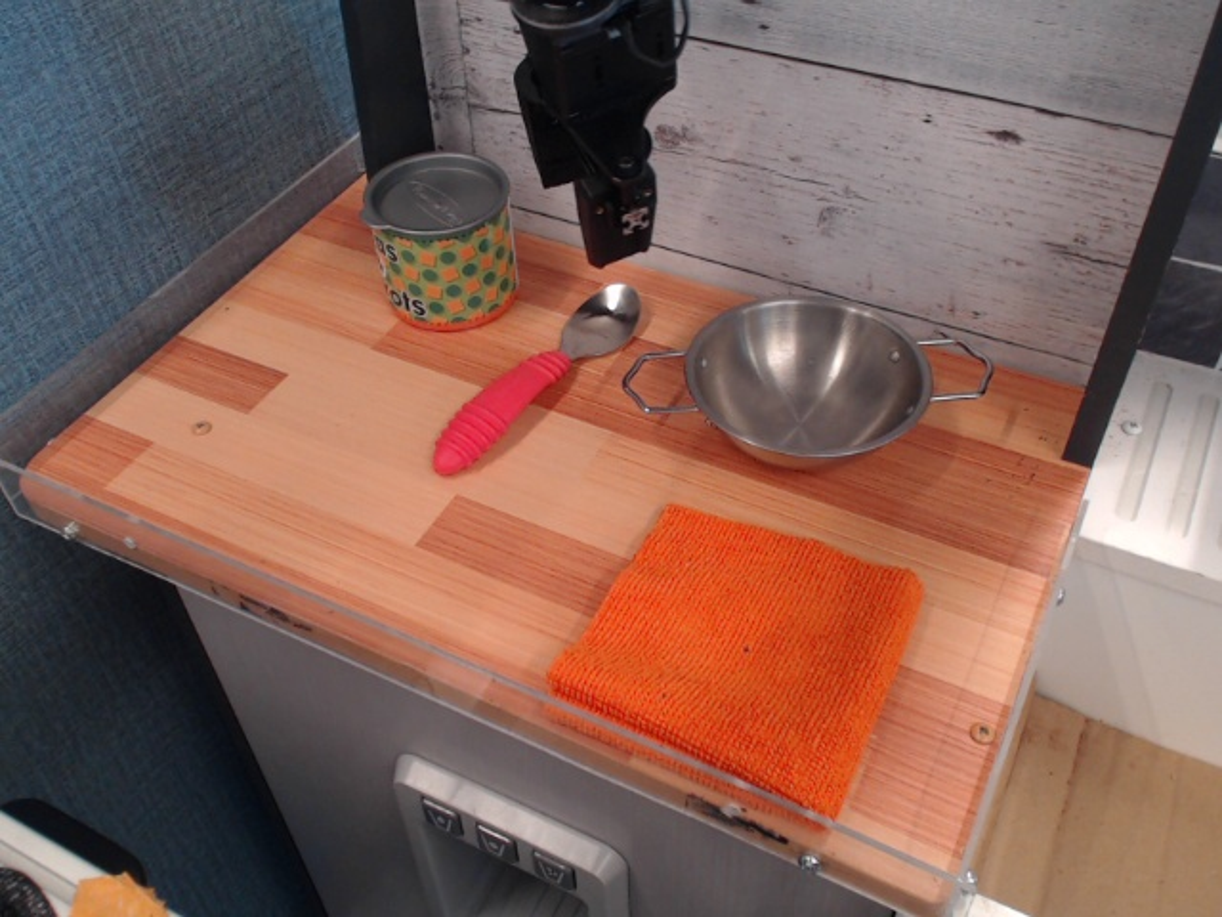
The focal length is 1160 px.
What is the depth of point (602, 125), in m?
0.432
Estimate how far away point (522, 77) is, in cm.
47.2
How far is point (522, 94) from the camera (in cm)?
47.0
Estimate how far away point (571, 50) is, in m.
0.408
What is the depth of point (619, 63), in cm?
42.1
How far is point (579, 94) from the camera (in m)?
0.425
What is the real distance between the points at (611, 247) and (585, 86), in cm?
7.0
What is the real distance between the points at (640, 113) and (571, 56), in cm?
3.7
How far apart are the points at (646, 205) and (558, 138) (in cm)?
7.9
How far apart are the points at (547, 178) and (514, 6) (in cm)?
11.0
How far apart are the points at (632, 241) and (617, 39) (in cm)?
8.7
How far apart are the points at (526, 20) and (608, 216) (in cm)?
7.9
